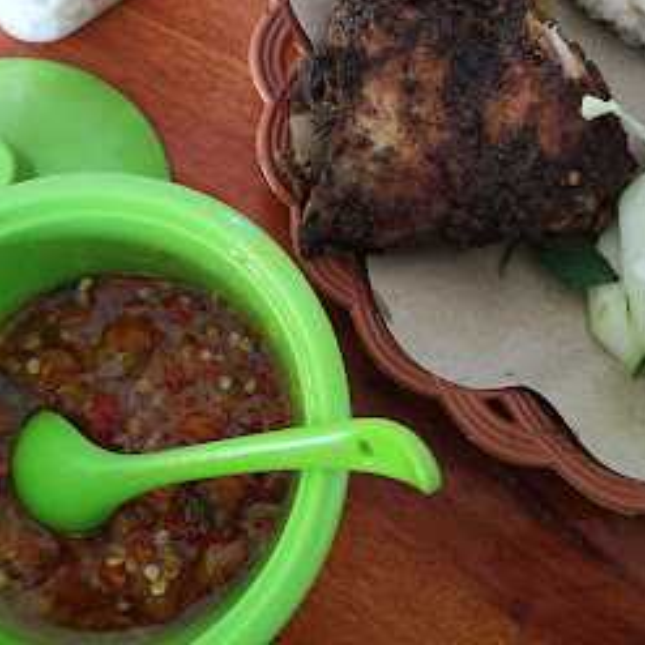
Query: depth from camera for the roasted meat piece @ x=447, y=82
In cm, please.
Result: 54.5 cm.
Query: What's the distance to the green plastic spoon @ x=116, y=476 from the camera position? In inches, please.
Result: 18.8 in.
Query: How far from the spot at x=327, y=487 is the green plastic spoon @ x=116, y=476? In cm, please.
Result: 5.9 cm.
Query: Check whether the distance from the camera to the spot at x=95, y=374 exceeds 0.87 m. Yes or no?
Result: No.
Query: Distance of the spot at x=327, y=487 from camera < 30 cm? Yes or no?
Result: No.
